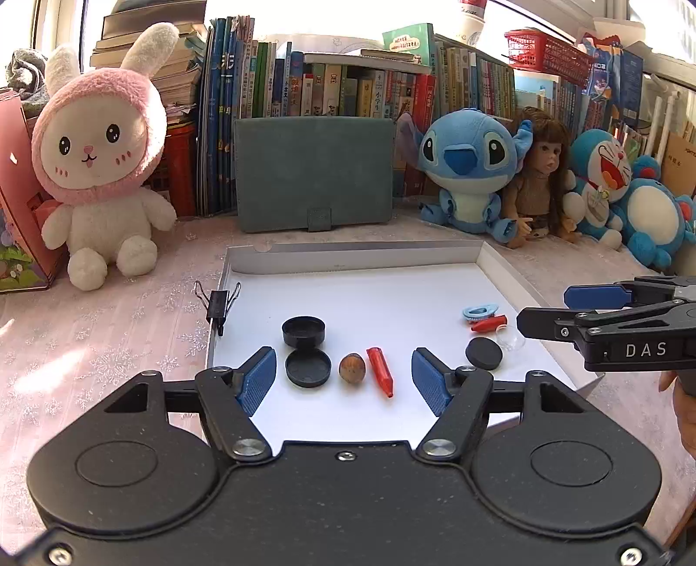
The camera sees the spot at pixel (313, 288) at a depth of 32 centimeters.
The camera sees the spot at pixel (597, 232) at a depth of 52 centimeters.
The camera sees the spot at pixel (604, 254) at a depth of 48 centimeters.
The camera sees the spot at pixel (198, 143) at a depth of 39 centimeters.
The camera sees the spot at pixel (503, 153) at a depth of 38 centimeters.
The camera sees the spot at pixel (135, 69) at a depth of 24 centimeters.
